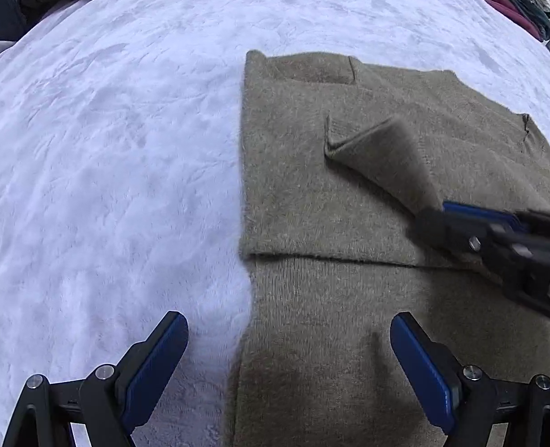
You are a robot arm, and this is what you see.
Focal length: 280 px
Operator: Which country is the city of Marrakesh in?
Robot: Morocco
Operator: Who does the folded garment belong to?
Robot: I can't tell from the photo who owns it.
Operator: Is pixel 441,330 more distant from the camera than 200 mm?
Robot: Nope
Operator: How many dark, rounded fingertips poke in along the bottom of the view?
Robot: There are two of them.
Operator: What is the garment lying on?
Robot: A pale, wrinkled sheet or bedspread
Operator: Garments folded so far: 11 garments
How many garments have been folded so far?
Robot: 11 garments
Operator: Need depth of the spot near 380,156 from the camera. A rough figure will do.
Robot: 139 mm
Operator: From the camera, how far is the lavender bedspread near 83,178? A rough figure will do.
Robot: 160 mm
Operator: Depth estimate for the tan sweater near 331,201, please. A rough figure will do.
Robot: 155 mm
